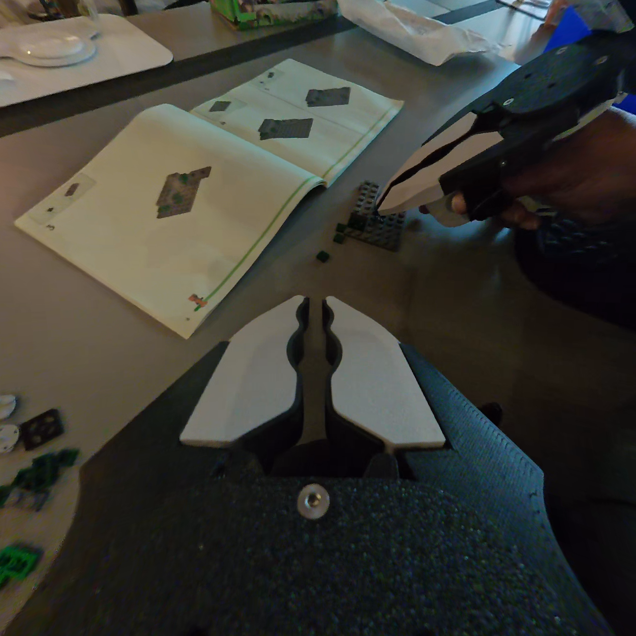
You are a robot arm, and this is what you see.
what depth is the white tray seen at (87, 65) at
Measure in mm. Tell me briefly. The range from the camera to the white tray seen at (87, 65) is 314mm.
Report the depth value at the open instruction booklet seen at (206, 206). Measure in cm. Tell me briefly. In this image, the depth of the open instruction booklet seen at (206, 206) is roughly 22.2cm.
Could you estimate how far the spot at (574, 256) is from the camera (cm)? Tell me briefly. From the viewpoint of this photo, the spot at (574, 256) is 22.6cm away.
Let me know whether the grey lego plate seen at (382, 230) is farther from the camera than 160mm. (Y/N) Y.
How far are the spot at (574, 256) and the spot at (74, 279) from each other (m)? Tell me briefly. Taking depth into account, the spot at (574, 256) and the spot at (74, 279) are 0.396m apart.
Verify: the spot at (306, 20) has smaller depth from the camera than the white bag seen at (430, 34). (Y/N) N.
